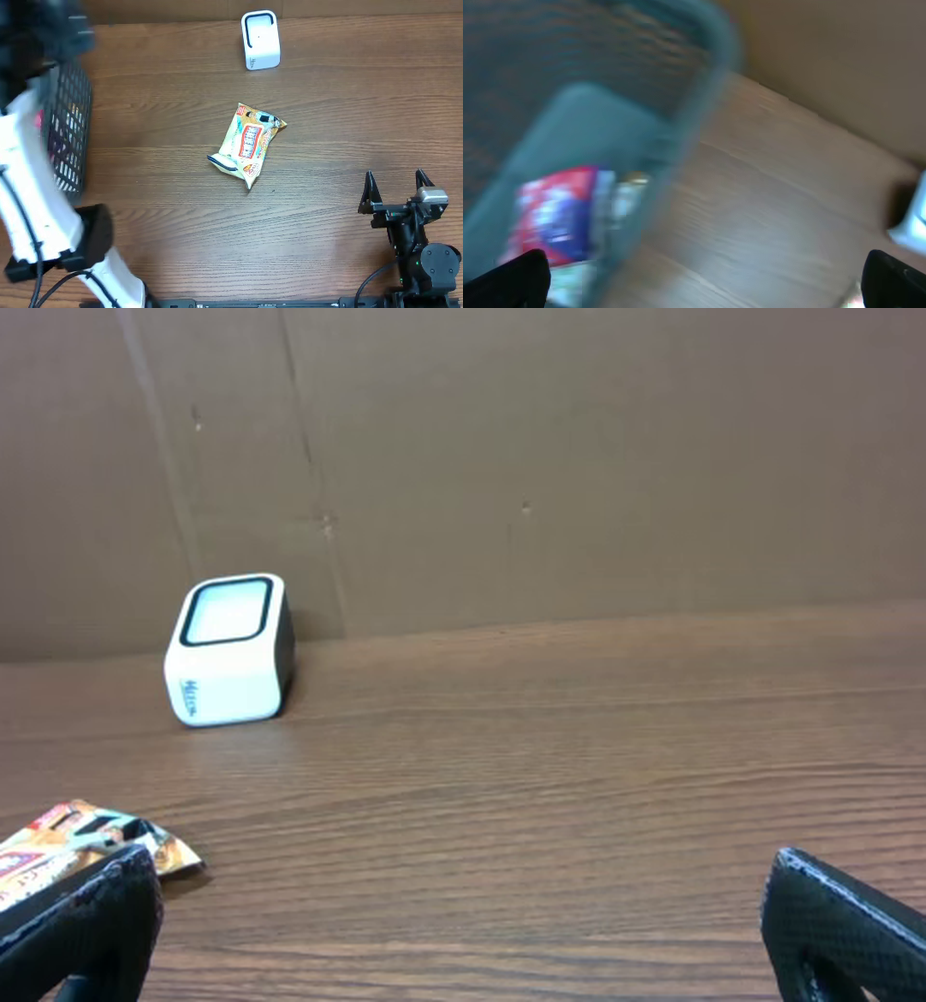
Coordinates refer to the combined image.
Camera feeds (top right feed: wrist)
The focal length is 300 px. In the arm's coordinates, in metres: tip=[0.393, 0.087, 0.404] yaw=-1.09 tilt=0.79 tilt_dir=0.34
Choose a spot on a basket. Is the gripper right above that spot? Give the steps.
Basket: at (543, 49)
Spot straight below the gripper: (665, 262)
Gap right in the image: about -0.192 m
Gap up in the image: about 0.289 m
Image right, in the arm's axes = (cos(yaw), sin(yaw)) = (cos(-1.09), sin(-1.09)) = (0.462, -0.887)
Image up, in the arm's axes = (-sin(yaw), cos(yaw)) = (0.887, 0.462)
Move = gap right * image right + gap up * image up = -0.192 * (0.462, -0.887) + 0.289 * (0.887, 0.462) = (0.168, 0.304) m
Goal = tip + move = (0.393, 0.087) + (0.168, 0.304) = (0.561, 0.391) m
Distance to move = sqrt(0.168^2 + 0.304^2) = 0.347 m
Lined up (within 0.02 m)? 0.347 >= 0.02, so no
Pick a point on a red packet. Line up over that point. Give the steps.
Red packet: at (552, 220)
Spot straight below the gripper: (665, 262)
Gap right in the image: about -0.146 m
Gap up in the image: about 0.048 m
Image right, in the arm's axes = (cos(yaw), sin(yaw)) = (cos(-1.09), sin(-1.09)) = (0.462, -0.887)
Image up, in the arm's axes = (-sin(yaw), cos(yaw)) = (0.887, 0.462)
Move = gap right * image right + gap up * image up = -0.146 * (0.462, -0.887) + 0.048 * (0.887, 0.462) = (-0.025, 0.152) m
Goal = tip + move = (0.393, 0.087) + (-0.025, 0.152) = (0.368, 0.239) m
Distance to move = sqrt((-0.025)^2 + 0.152^2) = 0.154 m
Already lined up (within 0.02 m)? 0.154 >= 0.02, so no
